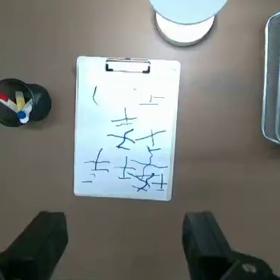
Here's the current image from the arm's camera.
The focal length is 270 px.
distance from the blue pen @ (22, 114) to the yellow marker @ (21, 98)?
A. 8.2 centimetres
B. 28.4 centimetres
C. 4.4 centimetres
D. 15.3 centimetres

A

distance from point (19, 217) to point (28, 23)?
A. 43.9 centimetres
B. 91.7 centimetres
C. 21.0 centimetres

A

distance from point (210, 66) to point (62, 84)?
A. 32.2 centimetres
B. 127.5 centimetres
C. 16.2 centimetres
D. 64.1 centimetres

A

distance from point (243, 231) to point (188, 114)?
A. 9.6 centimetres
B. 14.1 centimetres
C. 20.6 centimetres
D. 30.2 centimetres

D

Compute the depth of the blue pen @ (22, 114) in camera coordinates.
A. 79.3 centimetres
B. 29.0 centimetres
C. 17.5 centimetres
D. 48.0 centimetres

D

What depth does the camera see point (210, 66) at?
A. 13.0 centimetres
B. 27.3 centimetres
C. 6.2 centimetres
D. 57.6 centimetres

D

